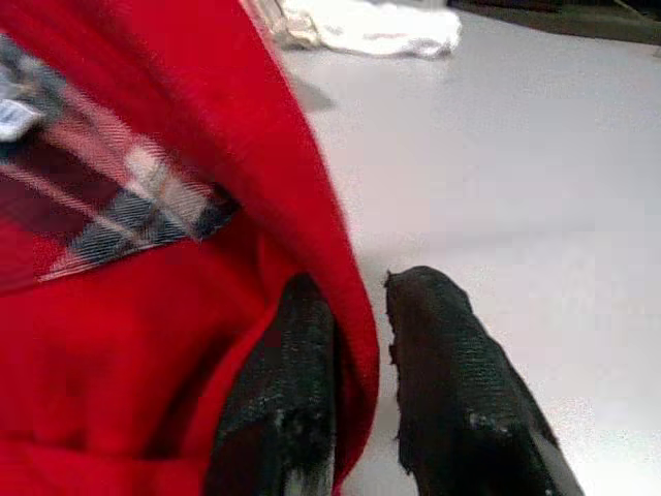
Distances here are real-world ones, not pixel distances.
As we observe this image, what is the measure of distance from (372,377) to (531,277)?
0.655 ft

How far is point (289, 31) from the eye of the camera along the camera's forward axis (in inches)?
19.99

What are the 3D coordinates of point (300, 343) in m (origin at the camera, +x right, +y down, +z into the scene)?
(-0.005, 0.016, 0.066)

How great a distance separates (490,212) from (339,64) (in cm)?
30.2

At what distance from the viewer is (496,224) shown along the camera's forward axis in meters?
0.278

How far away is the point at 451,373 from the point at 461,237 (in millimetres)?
216

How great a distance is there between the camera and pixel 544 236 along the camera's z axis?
27.1cm

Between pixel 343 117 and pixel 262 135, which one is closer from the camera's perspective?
pixel 262 135

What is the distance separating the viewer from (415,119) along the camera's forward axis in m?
0.392

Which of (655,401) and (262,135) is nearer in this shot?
(262,135)

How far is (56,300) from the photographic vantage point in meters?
0.136

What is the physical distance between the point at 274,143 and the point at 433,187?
0.810 ft

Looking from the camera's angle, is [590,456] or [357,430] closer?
[357,430]

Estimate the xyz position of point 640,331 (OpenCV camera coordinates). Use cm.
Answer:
(16.3, 4.5, 21.8)

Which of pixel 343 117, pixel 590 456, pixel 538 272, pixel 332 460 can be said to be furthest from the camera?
pixel 343 117

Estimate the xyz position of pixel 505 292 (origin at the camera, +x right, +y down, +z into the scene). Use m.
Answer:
(0.099, 0.027, 0.233)

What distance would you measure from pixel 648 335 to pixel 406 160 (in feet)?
0.638

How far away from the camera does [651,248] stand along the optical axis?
0.266 meters

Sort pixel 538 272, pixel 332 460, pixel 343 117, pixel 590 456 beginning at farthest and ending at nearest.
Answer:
pixel 343 117 → pixel 538 272 → pixel 590 456 → pixel 332 460

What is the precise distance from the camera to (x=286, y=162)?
3.01 inches

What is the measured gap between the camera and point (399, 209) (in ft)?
0.938

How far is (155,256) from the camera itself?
13.7 centimetres
